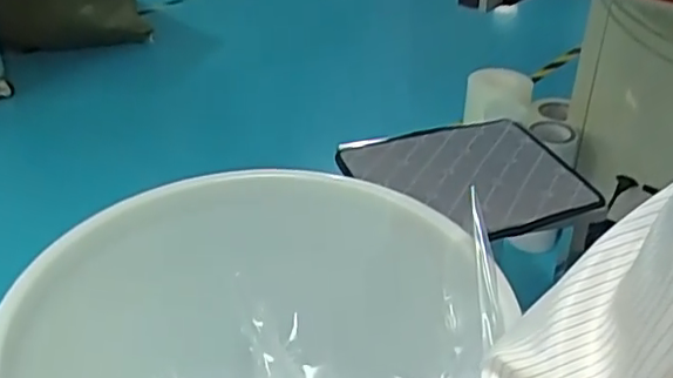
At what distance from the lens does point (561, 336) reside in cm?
37.8

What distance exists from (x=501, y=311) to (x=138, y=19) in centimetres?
174.1

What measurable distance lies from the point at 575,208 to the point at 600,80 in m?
0.570

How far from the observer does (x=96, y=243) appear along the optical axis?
79.4 cm

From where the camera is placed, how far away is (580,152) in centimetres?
142.3

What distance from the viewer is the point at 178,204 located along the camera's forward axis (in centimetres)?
82.8

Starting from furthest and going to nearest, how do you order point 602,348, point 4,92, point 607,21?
1. point 4,92
2. point 607,21
3. point 602,348

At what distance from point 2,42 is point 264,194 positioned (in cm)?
162.9

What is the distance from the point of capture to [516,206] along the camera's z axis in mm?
965

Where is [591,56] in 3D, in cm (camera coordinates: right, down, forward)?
(51.0, -26.4, 141.3)

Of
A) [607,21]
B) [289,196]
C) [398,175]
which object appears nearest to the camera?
[289,196]

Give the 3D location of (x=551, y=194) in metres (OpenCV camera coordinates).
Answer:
(0.298, 0.007, 0.981)

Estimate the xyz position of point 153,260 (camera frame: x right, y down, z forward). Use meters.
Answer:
(-0.220, 0.085, 0.847)

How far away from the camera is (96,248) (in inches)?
31.31

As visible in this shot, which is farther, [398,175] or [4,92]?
[4,92]

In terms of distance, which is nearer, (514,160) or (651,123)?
(514,160)

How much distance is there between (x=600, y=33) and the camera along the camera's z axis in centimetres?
139.3

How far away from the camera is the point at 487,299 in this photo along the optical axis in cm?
71.3

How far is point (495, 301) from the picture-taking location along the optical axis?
0.713 metres

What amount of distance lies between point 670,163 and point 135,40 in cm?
149.3

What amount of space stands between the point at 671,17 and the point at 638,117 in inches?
17.09

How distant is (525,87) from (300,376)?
1.007 m

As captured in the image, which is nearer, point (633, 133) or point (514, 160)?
point (514, 160)
